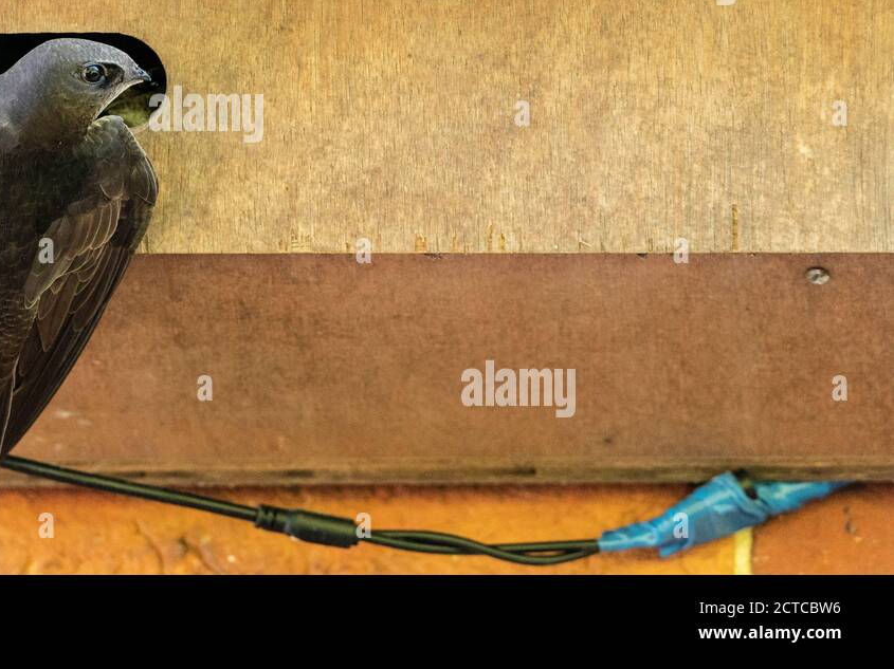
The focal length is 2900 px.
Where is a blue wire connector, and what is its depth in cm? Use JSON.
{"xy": [714, 514], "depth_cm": 84.1}
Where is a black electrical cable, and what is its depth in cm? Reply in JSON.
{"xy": [62, 476], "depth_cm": 81.9}
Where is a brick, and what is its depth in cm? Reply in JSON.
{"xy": [271, 553], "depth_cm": 86.6}
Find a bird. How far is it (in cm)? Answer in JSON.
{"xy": [1, 261], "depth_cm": 75.8}
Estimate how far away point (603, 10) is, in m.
0.739
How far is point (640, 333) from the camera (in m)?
0.800
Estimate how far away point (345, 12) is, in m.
0.741
